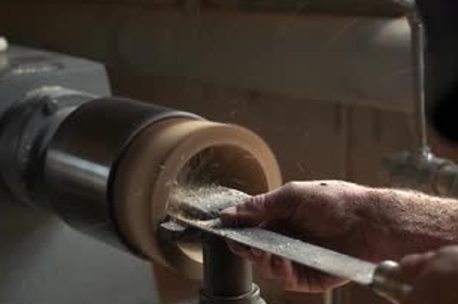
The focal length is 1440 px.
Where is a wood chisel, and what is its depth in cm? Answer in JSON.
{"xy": [306, 257], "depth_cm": 129.2}
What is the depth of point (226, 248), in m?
1.41
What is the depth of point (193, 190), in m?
1.51
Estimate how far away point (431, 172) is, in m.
1.85
